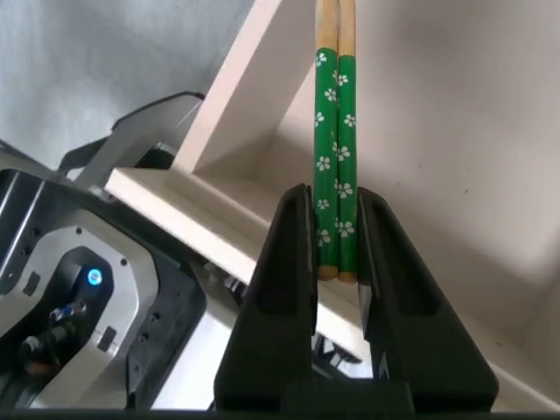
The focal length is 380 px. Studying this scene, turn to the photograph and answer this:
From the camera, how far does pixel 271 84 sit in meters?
0.348

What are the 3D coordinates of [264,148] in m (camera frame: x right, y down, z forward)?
(-0.016, -0.069, 0.429)

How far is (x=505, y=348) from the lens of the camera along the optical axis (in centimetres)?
33.3

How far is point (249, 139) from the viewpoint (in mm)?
373

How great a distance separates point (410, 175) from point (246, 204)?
0.611 ft

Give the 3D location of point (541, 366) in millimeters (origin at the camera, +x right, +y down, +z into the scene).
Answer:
(215, 129, 300)

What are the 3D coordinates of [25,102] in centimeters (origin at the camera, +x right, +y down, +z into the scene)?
(-61.0, -26.0, 95.7)

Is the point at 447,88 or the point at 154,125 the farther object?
the point at 154,125

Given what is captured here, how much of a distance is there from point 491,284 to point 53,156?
0.981 meters

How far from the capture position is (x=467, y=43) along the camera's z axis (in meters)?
0.359

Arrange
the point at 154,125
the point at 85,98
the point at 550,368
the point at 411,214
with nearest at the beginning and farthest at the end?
the point at 550,368 → the point at 411,214 → the point at 154,125 → the point at 85,98

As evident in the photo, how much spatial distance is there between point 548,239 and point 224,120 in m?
0.328

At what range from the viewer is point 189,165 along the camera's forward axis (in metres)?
0.306

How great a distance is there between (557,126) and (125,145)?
566 mm

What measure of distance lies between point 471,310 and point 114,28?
87.6cm

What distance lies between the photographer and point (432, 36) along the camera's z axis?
369 mm

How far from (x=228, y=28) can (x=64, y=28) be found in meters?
0.394

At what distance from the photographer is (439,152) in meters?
0.383

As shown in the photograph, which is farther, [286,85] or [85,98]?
[85,98]

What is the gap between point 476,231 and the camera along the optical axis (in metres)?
0.381

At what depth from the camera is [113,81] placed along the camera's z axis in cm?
85.4

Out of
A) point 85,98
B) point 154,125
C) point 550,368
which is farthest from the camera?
point 85,98

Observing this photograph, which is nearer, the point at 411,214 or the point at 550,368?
the point at 550,368
